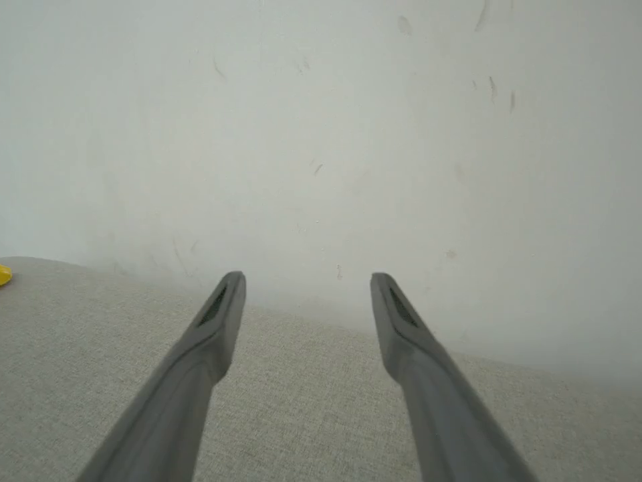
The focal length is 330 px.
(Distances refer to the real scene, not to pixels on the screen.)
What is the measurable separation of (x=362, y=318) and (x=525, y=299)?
181mm

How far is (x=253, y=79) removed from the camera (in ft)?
1.132

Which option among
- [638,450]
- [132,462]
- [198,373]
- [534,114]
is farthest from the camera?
[534,114]

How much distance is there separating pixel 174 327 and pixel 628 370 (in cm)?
44.9

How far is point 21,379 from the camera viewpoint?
22.8 centimetres

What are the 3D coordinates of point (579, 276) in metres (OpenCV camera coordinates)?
(0.241, 0.033, 0.312)

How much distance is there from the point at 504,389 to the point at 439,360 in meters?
0.217

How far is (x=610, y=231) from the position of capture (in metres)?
0.288

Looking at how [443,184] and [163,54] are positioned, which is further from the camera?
[163,54]

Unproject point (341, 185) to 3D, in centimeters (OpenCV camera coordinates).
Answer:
(2.1, -6.0, 36.0)

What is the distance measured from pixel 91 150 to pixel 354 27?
429 mm

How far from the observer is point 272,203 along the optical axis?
1.319 feet

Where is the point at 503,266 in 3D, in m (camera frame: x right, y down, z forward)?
(0.181, 0.025, 0.334)

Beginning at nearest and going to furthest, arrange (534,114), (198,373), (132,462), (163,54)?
(132,462), (198,373), (534,114), (163,54)

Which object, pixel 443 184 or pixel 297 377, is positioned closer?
pixel 297 377

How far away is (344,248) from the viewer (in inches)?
15.43

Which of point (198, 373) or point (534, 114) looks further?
point (534, 114)

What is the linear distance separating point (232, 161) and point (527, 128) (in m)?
0.306

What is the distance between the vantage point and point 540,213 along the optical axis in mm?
302

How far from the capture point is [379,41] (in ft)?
0.947

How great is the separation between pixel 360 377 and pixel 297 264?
7.96 inches

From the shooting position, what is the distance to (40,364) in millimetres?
244

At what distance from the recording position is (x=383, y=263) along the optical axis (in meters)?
0.381
